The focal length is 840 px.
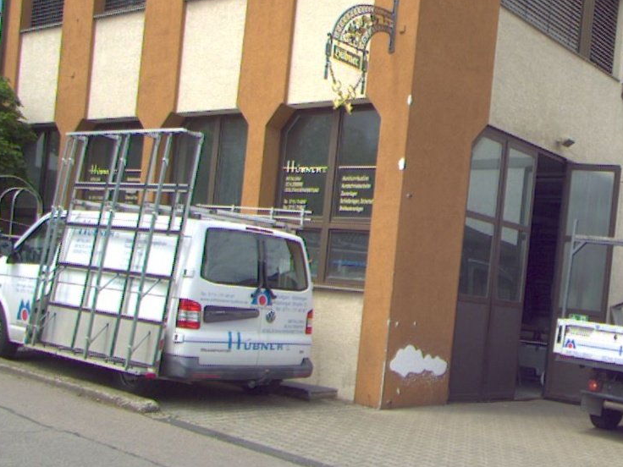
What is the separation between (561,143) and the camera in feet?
41.1

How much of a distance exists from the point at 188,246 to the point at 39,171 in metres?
9.91

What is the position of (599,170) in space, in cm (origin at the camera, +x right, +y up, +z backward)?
(441, 99, -1248)

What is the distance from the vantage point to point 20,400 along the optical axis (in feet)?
28.2

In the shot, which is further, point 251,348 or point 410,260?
point 410,260

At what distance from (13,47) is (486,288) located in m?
10.6

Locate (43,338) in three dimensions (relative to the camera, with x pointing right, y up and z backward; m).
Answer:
(-2.92, -1.18, -10.32)

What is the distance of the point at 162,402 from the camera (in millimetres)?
9170

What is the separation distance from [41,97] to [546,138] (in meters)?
9.24

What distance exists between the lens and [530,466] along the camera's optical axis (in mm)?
7326

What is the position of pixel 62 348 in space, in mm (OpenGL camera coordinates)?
(-2625, -1229, -9882)

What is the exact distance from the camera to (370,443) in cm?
779

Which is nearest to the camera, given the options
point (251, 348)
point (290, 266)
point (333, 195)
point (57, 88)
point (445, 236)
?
point (251, 348)

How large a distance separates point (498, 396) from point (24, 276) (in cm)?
623

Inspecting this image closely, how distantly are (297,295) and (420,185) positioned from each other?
6.50 ft

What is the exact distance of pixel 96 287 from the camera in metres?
9.68

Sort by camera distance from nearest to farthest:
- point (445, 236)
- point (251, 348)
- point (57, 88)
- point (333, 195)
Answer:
point (251, 348), point (445, 236), point (333, 195), point (57, 88)

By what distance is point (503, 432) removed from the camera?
9.06 metres

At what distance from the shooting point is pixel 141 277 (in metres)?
9.22

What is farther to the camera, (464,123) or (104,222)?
(464,123)

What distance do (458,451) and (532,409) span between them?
4010mm

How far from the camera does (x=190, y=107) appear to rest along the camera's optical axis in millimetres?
13400
